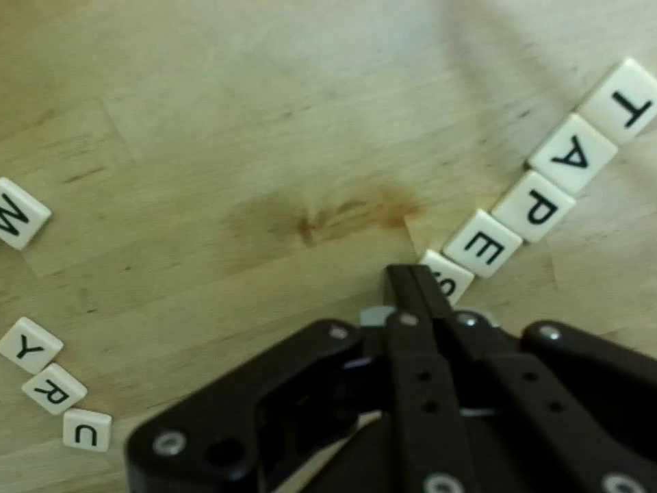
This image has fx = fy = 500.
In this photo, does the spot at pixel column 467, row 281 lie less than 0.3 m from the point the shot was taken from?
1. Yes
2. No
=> 1. Yes
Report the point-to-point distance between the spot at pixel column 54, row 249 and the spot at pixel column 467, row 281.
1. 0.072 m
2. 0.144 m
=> 2. 0.144 m
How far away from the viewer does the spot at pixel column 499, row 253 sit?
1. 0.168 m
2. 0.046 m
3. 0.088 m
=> 1. 0.168 m
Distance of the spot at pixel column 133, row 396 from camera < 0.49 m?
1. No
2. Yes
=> 2. Yes
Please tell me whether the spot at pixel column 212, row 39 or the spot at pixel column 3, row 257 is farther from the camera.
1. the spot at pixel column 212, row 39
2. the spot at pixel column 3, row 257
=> 2. the spot at pixel column 3, row 257
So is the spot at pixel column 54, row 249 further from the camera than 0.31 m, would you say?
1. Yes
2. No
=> 2. No
